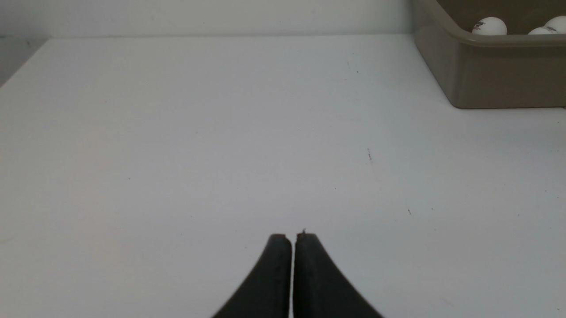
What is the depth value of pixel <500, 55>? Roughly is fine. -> About 0.34 m
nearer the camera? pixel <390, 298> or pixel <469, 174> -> Pixel <390, 298>
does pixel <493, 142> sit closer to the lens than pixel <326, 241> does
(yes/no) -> No
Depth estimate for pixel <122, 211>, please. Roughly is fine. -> About 0.31 m
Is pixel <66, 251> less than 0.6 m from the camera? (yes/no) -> Yes
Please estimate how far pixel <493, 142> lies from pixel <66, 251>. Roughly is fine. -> About 0.37 m
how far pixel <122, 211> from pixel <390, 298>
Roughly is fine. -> About 0.21 m
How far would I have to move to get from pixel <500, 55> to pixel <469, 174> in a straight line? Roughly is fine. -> About 0.10 m
